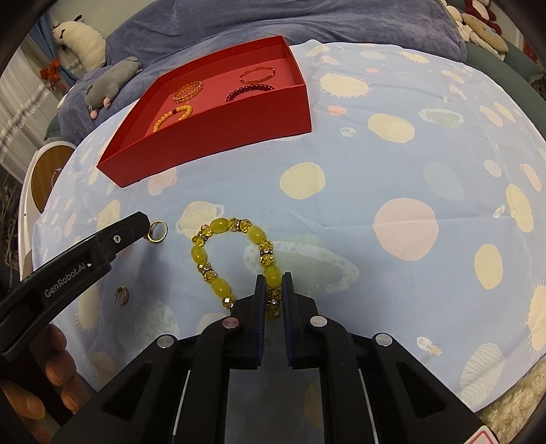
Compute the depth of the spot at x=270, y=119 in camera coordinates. 6.3 in
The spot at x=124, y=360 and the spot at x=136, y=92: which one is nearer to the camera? the spot at x=124, y=360
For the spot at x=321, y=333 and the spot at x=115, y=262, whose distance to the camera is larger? the spot at x=115, y=262
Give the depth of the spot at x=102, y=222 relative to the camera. 7.9 in
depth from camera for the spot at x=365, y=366 2.4 in
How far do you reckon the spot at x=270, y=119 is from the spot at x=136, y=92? 39.7 in
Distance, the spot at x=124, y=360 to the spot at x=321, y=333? 6.8 in
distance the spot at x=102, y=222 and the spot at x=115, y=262 3.0 in
